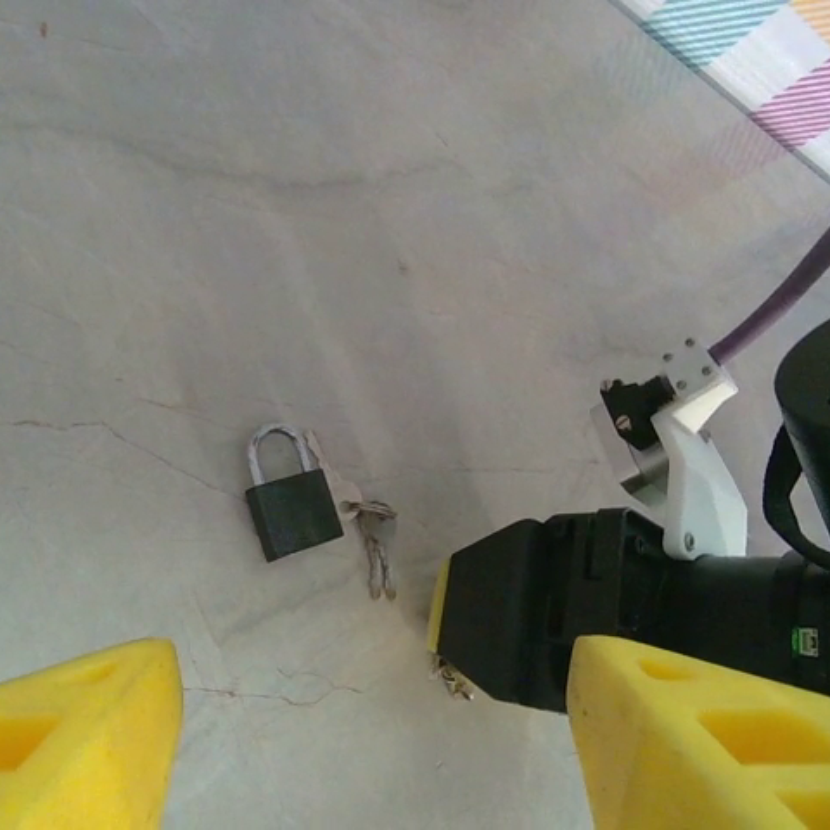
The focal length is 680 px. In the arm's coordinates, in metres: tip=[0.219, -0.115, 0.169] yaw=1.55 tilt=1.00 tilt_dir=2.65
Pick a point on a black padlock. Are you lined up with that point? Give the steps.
Black padlock: pixel (293, 509)
Where the gripper would land if lowered straight down: (88, 690)
Gap right in the image: about 0.061 m
Gap up in the image: about 0.063 m
Image right, in the arm's axes = (cos(yaw), sin(yaw)) = (cos(1.55), sin(1.55)) = (0.021, 1.000)
Image up, in the arm's axes = (-sin(yaw), cos(yaw)) = (-1.000, 0.021)
Move = gap right * image right + gap up * image up = 0.061 * (0.021, 1.000) + 0.063 * (-1.000, 0.021) = (-0.062, 0.062) m
New position = tip + move = (0.219, -0.115) + (-0.062, 0.062) = (0.157, -0.053) m
Distance to move = sqrt((-0.062)^2 + 0.062^2) = 0.088 m
Lined up (within 0.02 m)? 0.088 >= 0.02, so no
